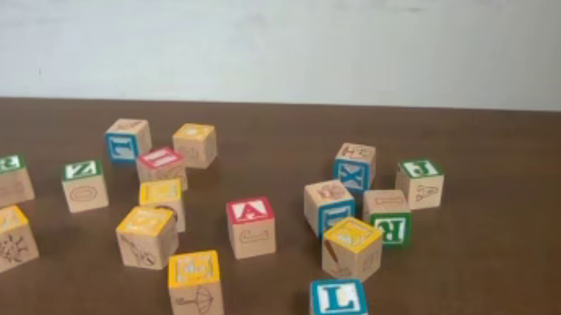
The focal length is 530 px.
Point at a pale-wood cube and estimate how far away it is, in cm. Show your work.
Position in the image: (148, 239)
Edges: (147, 208), (147, 268)
Size in pixels = 268 − 208 = 60 px
Actual size ≈ 4.2 cm
Distance = focal length × actual size ÷ size in pixels = 530 × 4.2 ÷ 60 = 37.1 cm
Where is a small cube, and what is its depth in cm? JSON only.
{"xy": [0, 228], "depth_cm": 35.8}
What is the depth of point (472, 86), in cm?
61.7
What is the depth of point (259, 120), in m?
0.588
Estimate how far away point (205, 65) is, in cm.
61.4
